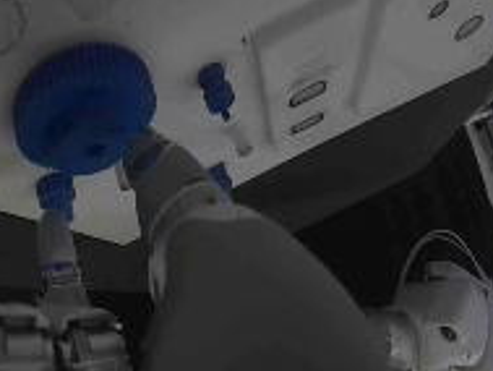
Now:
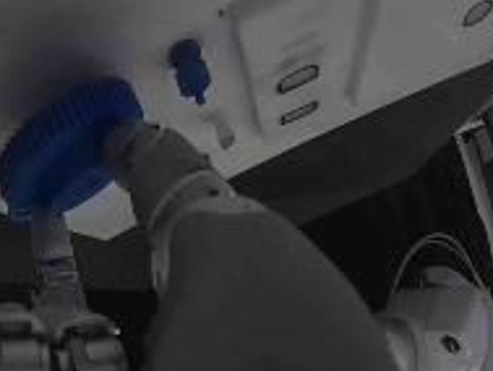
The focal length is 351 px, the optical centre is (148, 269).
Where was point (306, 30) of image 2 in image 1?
[317, 53]
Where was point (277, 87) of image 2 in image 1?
[290, 102]
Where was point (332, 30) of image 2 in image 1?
[339, 51]
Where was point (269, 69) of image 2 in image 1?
[284, 87]
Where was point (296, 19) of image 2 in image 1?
[308, 45]
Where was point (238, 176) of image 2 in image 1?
[250, 181]
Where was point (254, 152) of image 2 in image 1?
[266, 159]
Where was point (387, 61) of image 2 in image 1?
[387, 74]
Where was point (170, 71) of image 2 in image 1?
[198, 92]
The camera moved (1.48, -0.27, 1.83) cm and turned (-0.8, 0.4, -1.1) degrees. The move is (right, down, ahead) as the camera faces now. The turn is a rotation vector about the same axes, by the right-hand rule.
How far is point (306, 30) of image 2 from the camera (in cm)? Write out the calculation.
Match in image 1: (317, 53)
Lens distortion: too large to triangulate
Estimated depth ≈ 12.7 cm
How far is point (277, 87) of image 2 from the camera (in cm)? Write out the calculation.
Match in image 1: (290, 102)
Lens distortion: too large to triangulate
Estimated depth ≈ 16.3 cm
